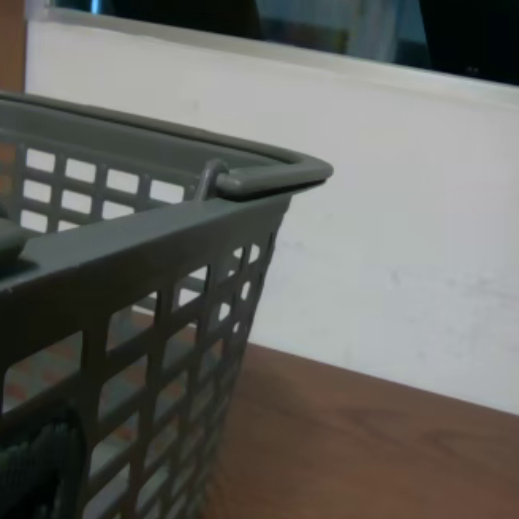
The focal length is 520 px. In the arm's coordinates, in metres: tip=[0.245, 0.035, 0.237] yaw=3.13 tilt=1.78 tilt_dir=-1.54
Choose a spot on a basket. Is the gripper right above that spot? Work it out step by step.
Basket: at (27, 315)
Spot straight below the gripper: below the picture
Gap right in the picture: about -0.050 m
Gap up in the picture: about -0.004 m
Picture right, in the arm's axes = (cos(yaw), sin(yaw)) = (cos(3.13), sin(3.13)) = (-1.000, 0.012)
Picture up, in the arm's axes = (-sin(yaw), cos(yaw)) = (-0.012, -1.000)
Move = gap right * picture right + gap up * picture up = -0.050 * (-1.000, 0.012) + (-0.004) * (-0.012, -1.000) = (0.050, 0.003) m
Target = tip + move = (0.245, 0.035) + (0.050, 0.003) = (0.295, 0.038) m
Distance to move = sqrt(0.050^2 + 0.003^2) = 0.050 m
Lined up (within 0.02 m)? 0.050 >= 0.02, so no
